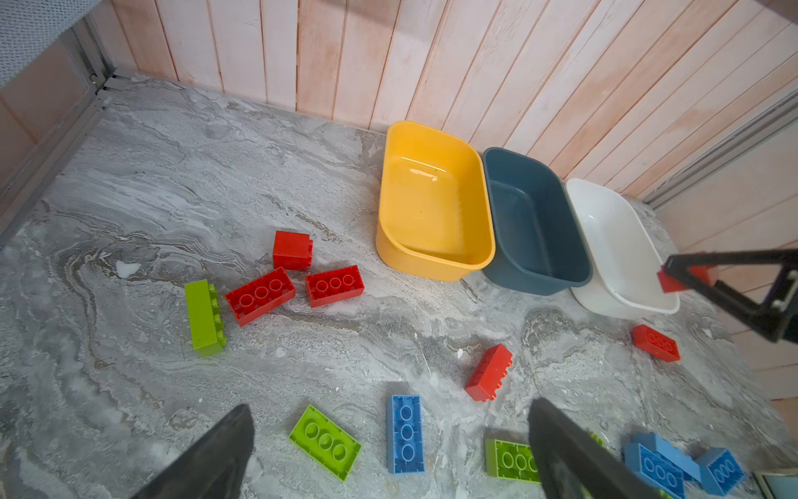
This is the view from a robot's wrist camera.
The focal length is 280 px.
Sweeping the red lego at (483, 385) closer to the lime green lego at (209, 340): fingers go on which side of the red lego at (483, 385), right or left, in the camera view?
right
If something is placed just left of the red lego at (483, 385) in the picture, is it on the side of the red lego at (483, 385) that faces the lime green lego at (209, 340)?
yes
